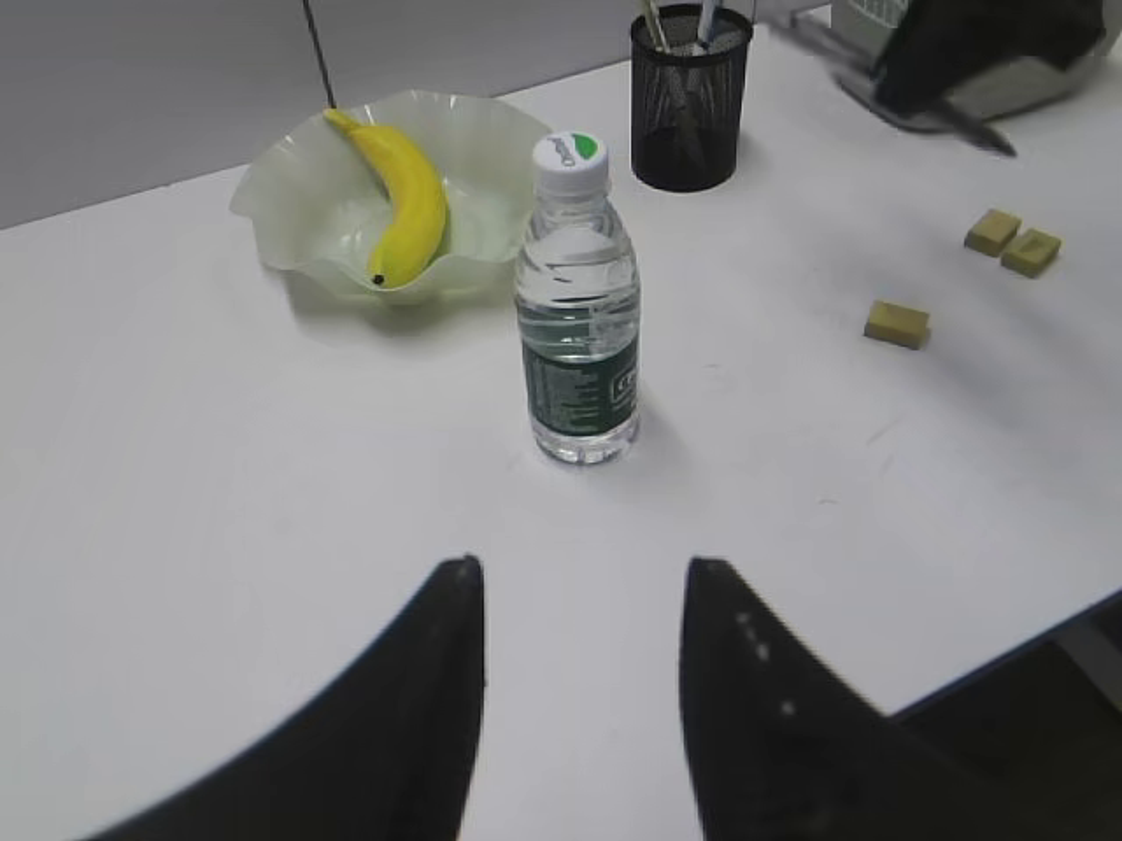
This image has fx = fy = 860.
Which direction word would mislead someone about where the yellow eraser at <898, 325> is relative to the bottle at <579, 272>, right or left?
left
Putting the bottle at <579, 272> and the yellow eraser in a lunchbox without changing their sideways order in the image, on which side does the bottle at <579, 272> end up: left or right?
left
